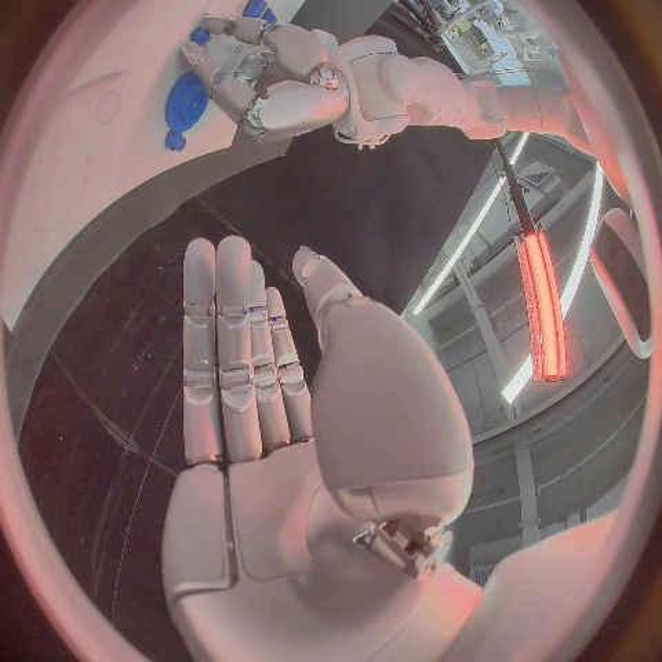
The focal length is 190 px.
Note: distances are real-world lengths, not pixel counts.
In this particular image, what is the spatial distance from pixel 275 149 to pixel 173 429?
808 mm

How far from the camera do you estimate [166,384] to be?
0.482m

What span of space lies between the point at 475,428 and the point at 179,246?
10.735 feet

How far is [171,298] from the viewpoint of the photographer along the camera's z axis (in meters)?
0.553

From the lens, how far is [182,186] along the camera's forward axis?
20.8cm

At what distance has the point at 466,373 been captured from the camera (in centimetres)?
226.0

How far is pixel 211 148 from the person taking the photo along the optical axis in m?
0.213

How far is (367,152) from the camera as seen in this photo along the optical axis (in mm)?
685

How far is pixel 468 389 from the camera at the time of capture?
2.181 metres

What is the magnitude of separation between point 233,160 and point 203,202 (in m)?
0.642

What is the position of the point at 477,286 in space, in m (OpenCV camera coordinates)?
(2.235, -0.511, 2.153)

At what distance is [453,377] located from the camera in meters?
2.461

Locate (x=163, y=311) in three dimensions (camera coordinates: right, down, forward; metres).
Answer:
(-0.583, -0.055, 0.523)

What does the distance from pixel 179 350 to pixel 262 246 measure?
606mm

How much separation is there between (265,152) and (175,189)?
0.338m

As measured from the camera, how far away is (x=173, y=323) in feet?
1.780

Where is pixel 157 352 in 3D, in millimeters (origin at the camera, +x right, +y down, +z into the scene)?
(-570, 62, 484)
